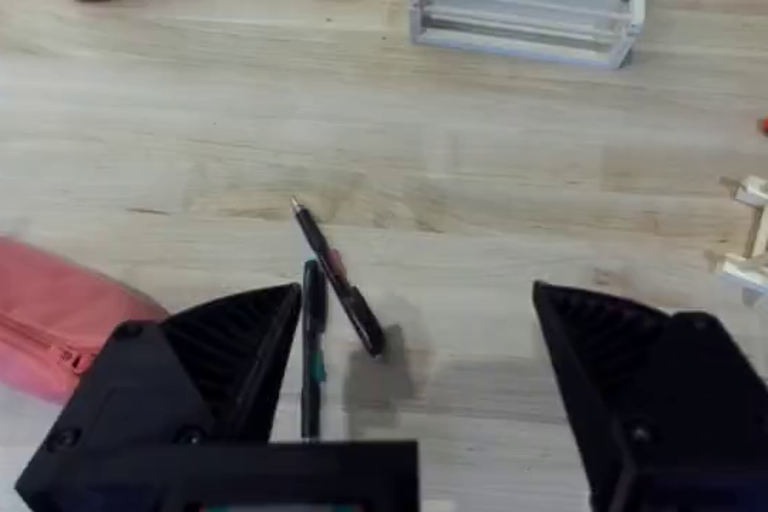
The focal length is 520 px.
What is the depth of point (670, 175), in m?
0.419
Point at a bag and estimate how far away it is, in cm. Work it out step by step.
Position in the image: (39, 310)
Endpoints: (10, 386), (63, 260)
Span in pixels = √((63 - 10)² + (386 - 260)²) = 137 px
Actual span ≈ 9.0 cm
Distance from the camera = focal length · actual span / span in pixels = 520 · 9.0 / 137 = 34.2 cm
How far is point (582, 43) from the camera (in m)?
0.442
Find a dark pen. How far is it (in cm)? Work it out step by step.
Position in the image: (364, 320)
Endpoints: (295, 198), (382, 353)
Span in pixels = √((382 - 295)² + (353 - 198)²) = 178 px
Actual span ≈ 14.1 cm
Distance from the camera = focal length · actual span / span in pixels = 520 · 14.1 / 178 = 41.2 cm
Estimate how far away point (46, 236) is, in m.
0.410
